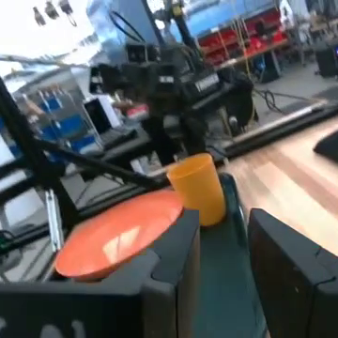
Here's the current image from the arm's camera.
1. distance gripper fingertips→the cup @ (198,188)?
about 36.4 centimetres
